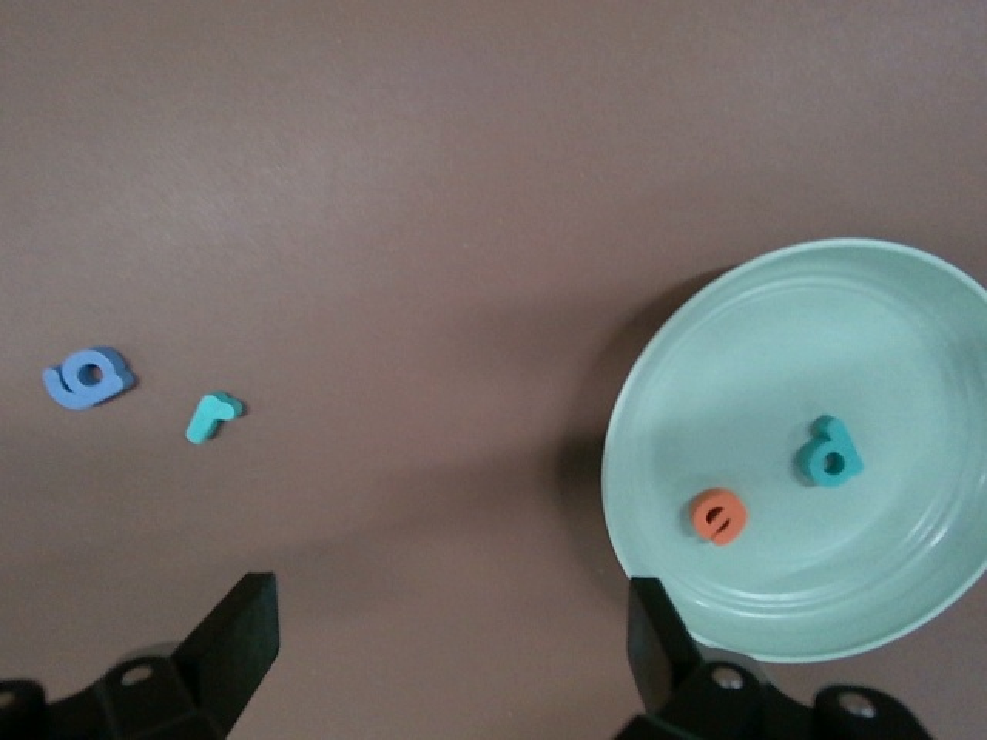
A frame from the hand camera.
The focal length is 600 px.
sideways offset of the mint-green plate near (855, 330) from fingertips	right: 0.176 m
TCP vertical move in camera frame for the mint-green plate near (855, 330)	up
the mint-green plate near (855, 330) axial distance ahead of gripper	0.115 m
